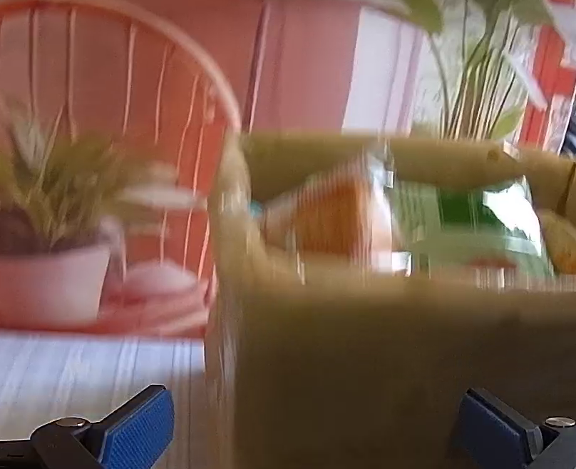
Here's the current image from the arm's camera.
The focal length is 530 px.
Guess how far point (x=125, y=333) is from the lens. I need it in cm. 55.7
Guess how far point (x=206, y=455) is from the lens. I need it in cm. 36.2
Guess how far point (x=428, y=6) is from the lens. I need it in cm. 53.3
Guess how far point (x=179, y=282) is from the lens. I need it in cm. 57.3
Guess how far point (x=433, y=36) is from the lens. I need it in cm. 55.3
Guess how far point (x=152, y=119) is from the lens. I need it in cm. 47.7
